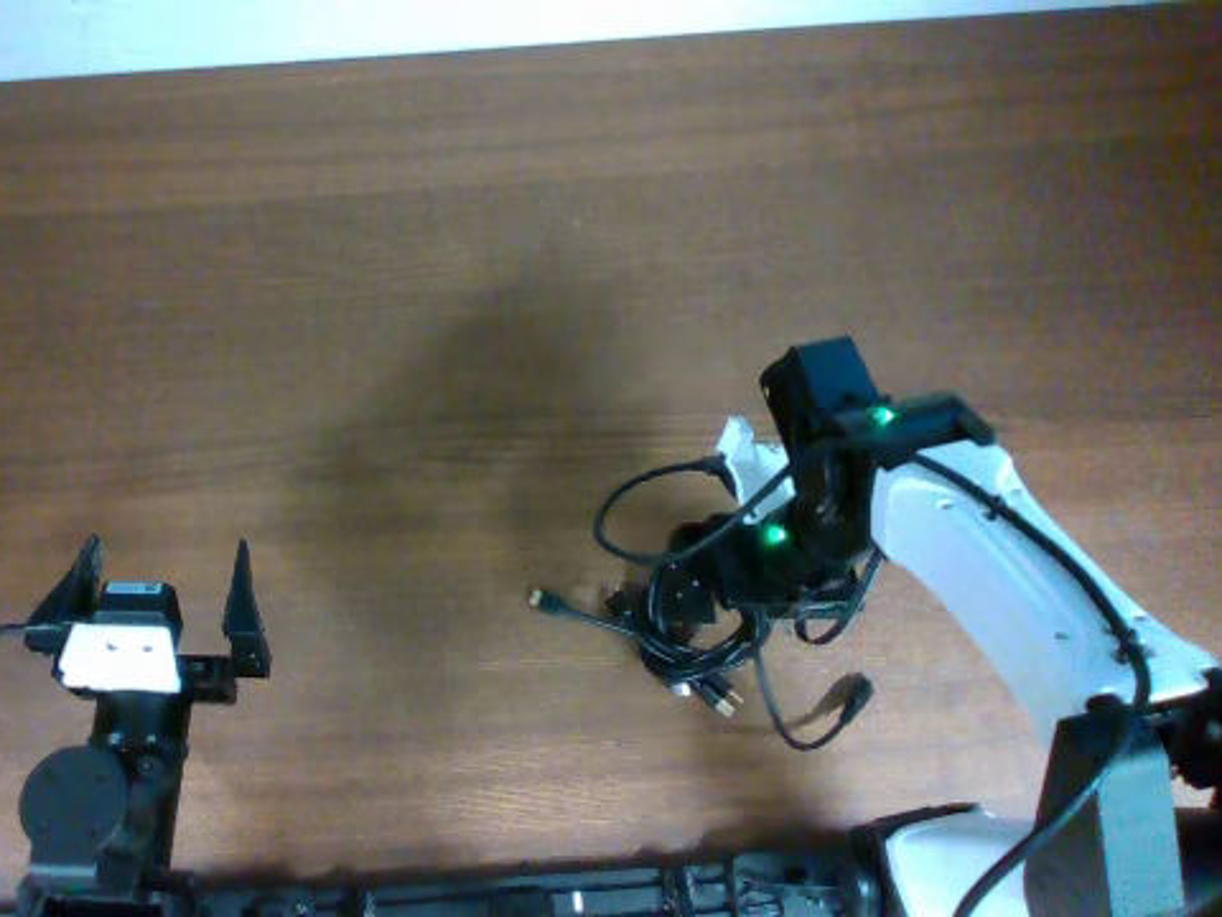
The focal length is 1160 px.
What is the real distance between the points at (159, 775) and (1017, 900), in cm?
45.9
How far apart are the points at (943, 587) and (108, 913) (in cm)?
47.9
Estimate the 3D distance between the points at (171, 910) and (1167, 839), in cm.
49.0
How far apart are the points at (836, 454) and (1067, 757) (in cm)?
21.5
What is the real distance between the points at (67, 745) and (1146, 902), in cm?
49.5
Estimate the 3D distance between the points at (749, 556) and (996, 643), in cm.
24.5
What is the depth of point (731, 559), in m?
0.754
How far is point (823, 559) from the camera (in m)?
0.709
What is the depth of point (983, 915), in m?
0.587
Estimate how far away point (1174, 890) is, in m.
0.428
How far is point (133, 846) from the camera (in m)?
0.633
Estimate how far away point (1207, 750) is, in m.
0.463
